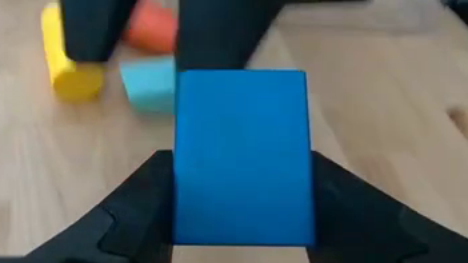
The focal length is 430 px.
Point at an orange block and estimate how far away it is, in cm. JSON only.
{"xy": [155, 24], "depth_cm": 27.7}
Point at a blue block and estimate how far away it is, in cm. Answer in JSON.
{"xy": [243, 159], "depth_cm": 8.9}
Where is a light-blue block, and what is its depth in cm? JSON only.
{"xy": [151, 84], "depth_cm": 25.0}
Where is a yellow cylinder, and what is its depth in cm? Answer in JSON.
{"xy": [76, 83], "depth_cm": 24.6}
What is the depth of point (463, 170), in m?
0.265
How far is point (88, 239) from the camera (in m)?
0.064
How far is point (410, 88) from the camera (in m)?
0.310
